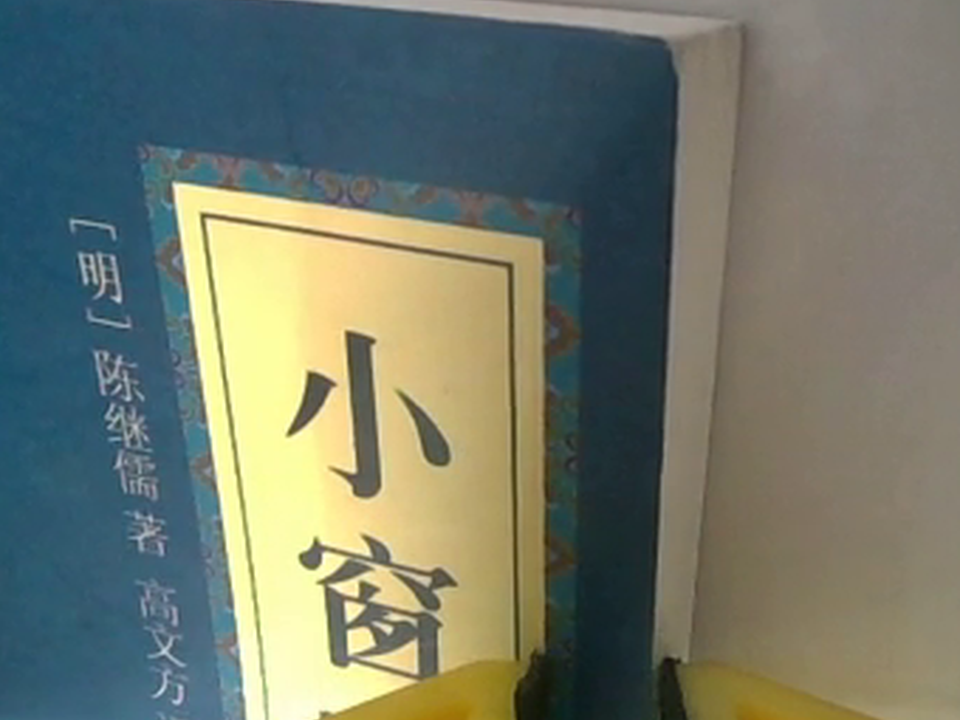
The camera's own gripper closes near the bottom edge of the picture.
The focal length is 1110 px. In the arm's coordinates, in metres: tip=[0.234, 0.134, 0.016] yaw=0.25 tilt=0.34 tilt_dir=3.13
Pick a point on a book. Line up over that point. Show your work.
Book: at (204, 360)
Going straight down, the gripper lands at: (606, 713)
Gap right in the picture ≈ -0.033 m
Gap up in the picture ≈ 0.030 m
Picture right, in the arm's axes = (cos(yaw), sin(yaw)) = (cos(0.25), sin(0.25)) = (0.969, 0.247)
Picture up, in the arm's axes = (-sin(yaw), cos(yaw)) = (-0.247, 0.969)
Move = gap right × picture right + gap up × picture up = -0.033 × (0.969, 0.247) + 0.030 × (-0.247, 0.969) = (-0.039, 0.021) m
New position = tip + move = (0.234, 0.134) + (-0.039, 0.021) = (0.195, 0.155) m
Distance to move = √((-0.039)² + 0.021²) = 0.044 m
Lined up to begin with (within 0.02 m)? 0.044 ≥ 0.02, so no
